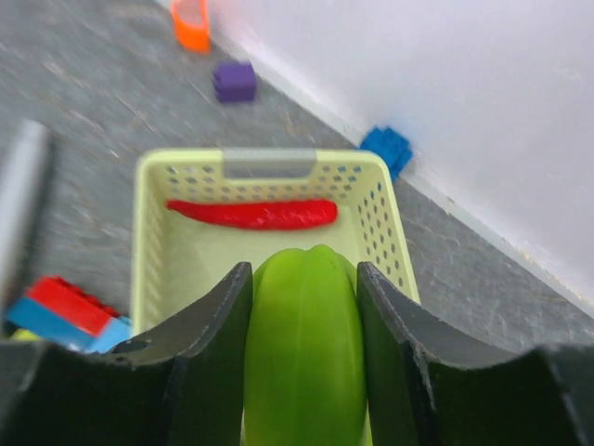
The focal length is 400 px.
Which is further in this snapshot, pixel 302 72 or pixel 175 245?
pixel 302 72

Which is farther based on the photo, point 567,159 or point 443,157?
point 443,157

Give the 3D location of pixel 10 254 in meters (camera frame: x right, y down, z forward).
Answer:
(-0.225, 0.024, 0.321)

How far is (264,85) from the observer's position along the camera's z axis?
481 millimetres

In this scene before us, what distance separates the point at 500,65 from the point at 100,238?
385mm

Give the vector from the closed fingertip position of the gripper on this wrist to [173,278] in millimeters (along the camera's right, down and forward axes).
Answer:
(-114, 32, 214)

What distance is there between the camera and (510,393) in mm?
39

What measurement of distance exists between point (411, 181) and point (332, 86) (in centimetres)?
14.5

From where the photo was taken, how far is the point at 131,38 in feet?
1.539

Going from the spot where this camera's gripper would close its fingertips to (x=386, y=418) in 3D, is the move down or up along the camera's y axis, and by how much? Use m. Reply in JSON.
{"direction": "down", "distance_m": 0.024}

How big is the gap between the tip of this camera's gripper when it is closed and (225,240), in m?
0.248

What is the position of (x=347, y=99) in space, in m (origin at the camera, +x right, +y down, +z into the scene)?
(0.060, -0.146, 0.473)

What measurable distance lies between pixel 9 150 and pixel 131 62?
0.514 feet

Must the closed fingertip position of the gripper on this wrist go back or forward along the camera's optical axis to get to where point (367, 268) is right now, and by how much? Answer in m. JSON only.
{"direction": "back", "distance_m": 0.018}

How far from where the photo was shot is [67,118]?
1.351 ft

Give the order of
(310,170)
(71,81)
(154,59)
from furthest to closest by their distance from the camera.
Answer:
(154,59), (71,81), (310,170)

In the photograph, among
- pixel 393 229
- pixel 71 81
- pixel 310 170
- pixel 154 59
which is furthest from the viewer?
pixel 154 59

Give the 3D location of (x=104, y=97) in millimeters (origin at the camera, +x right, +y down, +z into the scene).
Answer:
(-203, -133, 430)

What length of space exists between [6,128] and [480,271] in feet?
1.653

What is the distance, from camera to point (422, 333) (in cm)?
8.2

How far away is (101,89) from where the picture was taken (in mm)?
433

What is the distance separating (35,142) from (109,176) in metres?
0.065

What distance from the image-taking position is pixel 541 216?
421 mm

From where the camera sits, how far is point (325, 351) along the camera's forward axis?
4.08 inches

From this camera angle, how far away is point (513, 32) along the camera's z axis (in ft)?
1.032

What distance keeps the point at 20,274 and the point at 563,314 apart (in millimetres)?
538

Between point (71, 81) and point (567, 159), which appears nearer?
point (567, 159)
